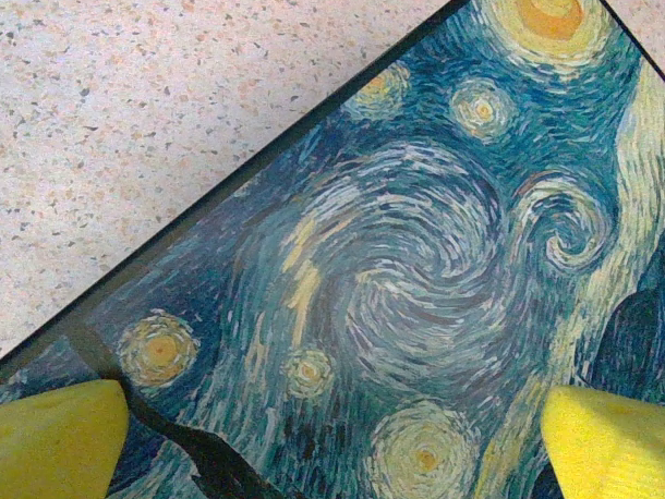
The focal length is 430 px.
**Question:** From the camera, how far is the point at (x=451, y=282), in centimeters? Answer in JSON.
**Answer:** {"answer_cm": 12.0}

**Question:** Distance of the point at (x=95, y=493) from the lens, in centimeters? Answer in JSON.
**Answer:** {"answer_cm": 8.2}

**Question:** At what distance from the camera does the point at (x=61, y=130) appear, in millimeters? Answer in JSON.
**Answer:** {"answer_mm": 178}

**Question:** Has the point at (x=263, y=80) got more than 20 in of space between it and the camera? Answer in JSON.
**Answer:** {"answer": false}

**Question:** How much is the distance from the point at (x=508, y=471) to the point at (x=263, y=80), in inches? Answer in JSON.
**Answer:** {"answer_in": 7.3}

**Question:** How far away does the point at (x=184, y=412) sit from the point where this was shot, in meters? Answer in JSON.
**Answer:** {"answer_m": 0.098}

